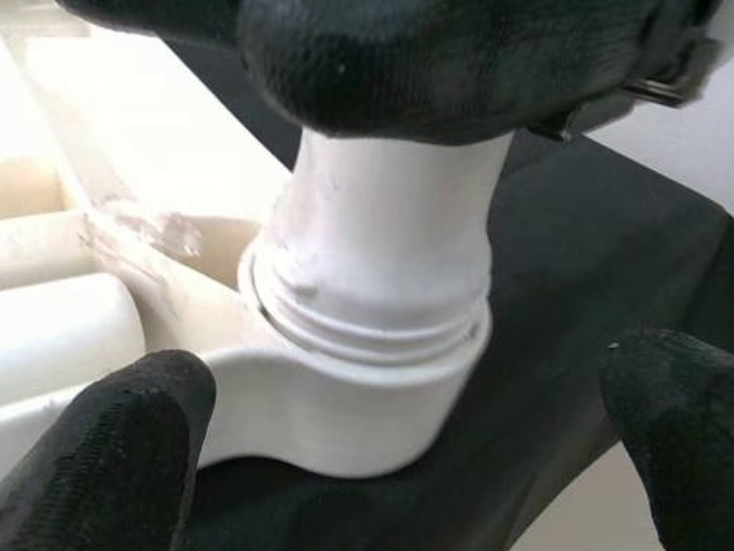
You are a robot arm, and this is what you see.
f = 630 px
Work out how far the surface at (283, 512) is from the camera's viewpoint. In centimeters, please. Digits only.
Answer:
16.4
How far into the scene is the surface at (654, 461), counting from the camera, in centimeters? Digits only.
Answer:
8.1
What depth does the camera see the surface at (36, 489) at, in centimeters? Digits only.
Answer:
6.3
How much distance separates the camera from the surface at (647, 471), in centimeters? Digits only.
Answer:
8.2
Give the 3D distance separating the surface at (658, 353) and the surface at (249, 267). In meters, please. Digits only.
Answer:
0.092
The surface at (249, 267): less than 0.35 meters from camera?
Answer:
Yes.
